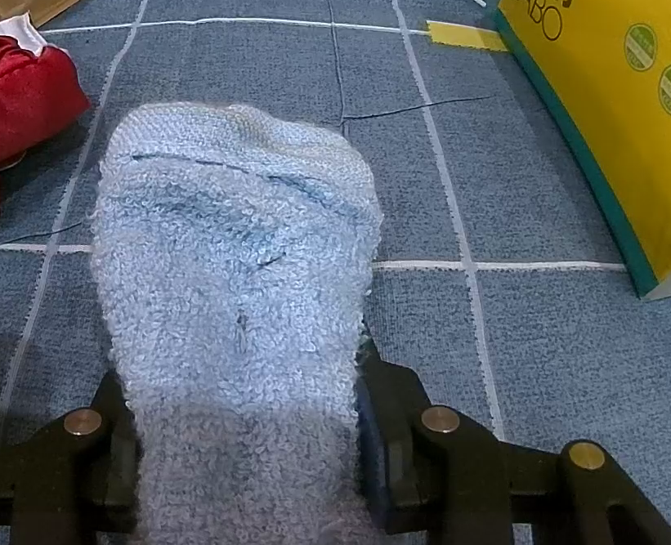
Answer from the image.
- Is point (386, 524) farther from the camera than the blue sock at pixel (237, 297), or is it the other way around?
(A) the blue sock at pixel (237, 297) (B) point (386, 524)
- A
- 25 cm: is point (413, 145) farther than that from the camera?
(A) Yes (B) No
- B
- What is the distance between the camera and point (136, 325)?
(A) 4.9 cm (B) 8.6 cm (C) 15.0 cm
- B
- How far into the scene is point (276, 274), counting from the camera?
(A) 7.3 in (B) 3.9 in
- B
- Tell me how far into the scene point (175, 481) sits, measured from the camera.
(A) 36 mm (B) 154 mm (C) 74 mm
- C
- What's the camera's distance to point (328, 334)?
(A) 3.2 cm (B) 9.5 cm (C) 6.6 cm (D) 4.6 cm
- B
